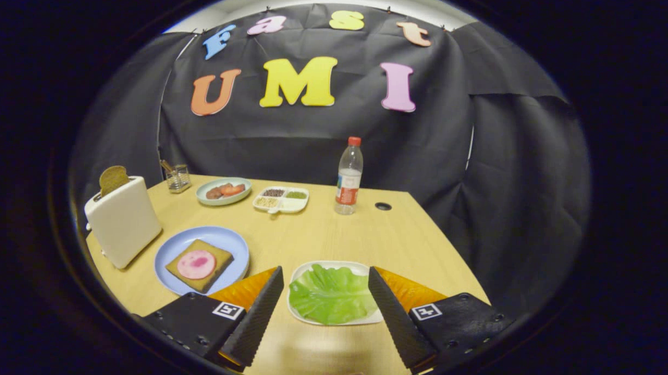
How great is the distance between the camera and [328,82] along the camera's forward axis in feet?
2.123

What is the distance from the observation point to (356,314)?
169 millimetres

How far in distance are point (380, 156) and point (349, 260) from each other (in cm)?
59.5

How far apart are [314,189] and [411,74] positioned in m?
0.759

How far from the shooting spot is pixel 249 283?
9.6cm

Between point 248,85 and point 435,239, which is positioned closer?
point 435,239

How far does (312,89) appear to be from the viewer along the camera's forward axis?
0.662 m

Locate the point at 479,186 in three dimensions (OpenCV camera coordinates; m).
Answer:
(0.648, -0.014, 0.573)

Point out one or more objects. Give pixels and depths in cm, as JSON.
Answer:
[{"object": "white tray", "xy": [297, 312], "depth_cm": 17.2}, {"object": "blue plate", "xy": [225, 240], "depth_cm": 29.3}]

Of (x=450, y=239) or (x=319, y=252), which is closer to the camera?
(x=319, y=252)

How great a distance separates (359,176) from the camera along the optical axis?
45.6 centimetres

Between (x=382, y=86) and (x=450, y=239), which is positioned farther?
(x=450, y=239)

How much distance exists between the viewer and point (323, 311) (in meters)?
0.175

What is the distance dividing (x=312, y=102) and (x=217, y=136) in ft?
1.694

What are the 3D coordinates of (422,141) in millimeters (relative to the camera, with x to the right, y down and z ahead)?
(414, -250, 719)

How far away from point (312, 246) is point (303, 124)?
0.604 metres

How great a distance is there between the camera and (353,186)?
0.456 m

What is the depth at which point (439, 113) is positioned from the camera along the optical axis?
643mm
